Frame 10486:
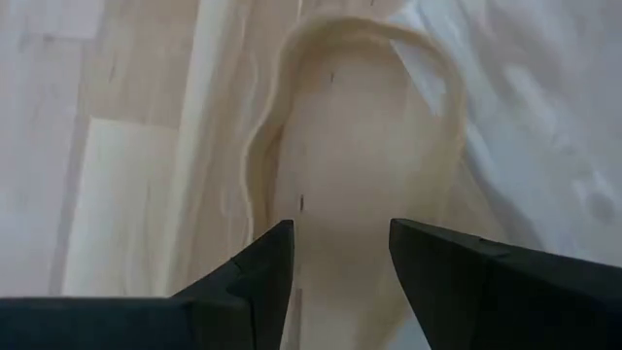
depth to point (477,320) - 6 centimeters.
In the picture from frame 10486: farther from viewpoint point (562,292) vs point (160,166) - Point (160,166).
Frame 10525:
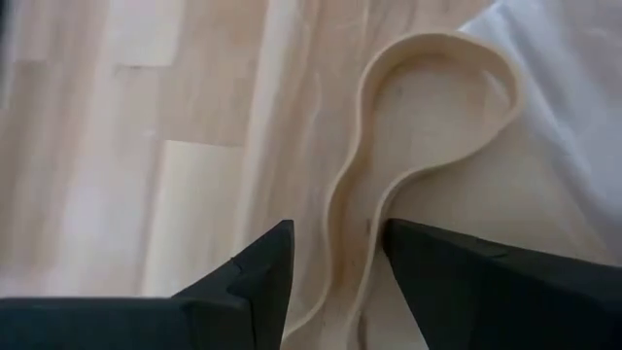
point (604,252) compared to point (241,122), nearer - Point (604,252).
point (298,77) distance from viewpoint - 12 centimeters.
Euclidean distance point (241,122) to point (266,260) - 7 centimeters.
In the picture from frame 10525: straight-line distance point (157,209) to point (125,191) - 2 centimeters.
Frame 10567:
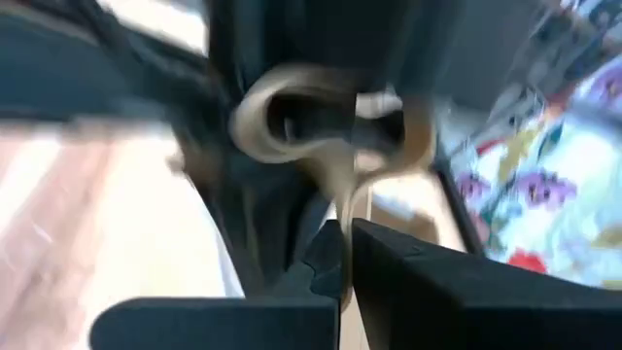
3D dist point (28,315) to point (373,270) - 26 centimeters.
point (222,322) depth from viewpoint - 4 centimeters.
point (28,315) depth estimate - 21 centimeters.
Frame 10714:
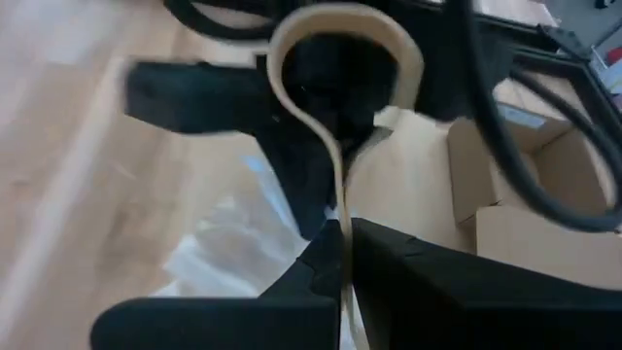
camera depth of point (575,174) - 28 centimeters.
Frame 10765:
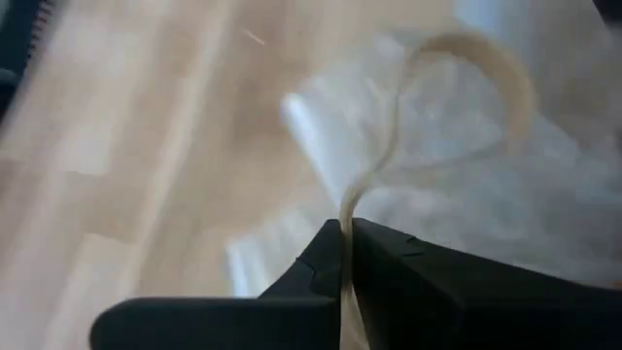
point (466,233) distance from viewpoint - 12 centimeters.
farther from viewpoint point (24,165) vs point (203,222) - Point (24,165).
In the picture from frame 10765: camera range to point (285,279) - 6 centimeters.
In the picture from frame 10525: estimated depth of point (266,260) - 7 centimeters.
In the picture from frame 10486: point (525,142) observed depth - 11 centimeters.
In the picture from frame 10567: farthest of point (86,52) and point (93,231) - Point (93,231).
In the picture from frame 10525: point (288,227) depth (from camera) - 10 centimeters.
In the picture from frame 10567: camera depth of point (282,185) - 12 centimeters.
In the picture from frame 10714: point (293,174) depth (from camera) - 17 centimeters.
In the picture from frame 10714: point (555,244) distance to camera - 23 centimeters.
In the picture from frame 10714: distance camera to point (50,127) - 23 centimeters.
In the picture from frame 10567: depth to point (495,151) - 138 centimeters.
